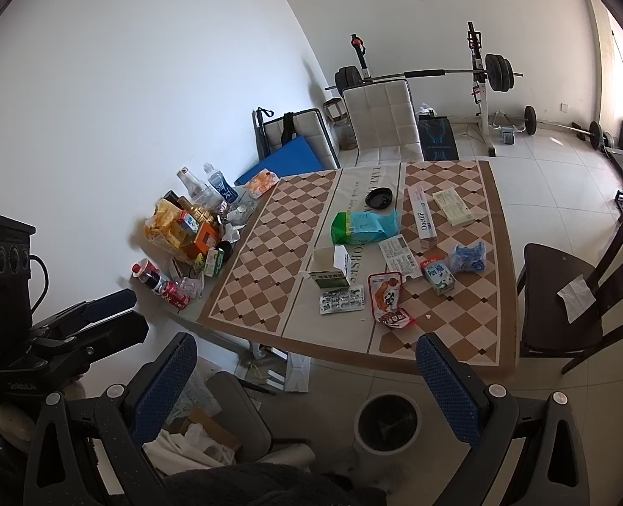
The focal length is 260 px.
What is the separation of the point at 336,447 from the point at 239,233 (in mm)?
1053

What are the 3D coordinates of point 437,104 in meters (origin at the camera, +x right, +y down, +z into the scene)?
(1.216, -1.435, 2.013)

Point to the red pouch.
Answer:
(387, 299)

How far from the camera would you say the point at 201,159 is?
111.8cm

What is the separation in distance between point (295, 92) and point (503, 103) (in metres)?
1.977

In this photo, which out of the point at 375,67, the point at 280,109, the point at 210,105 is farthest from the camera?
the point at 375,67

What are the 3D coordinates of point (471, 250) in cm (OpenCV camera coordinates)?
(37.4, -0.7, 53.3)

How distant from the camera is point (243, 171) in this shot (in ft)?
4.525

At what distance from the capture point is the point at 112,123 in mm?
696

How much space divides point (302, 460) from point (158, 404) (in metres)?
1.107

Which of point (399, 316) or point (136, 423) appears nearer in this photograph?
point (136, 423)

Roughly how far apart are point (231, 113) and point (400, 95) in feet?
3.117

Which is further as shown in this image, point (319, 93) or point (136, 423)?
point (319, 93)

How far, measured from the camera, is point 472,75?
1.613 m

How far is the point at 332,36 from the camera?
6.014ft

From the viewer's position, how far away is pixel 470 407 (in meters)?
0.065

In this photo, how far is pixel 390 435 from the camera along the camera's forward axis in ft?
2.858

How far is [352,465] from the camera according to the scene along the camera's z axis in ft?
2.892
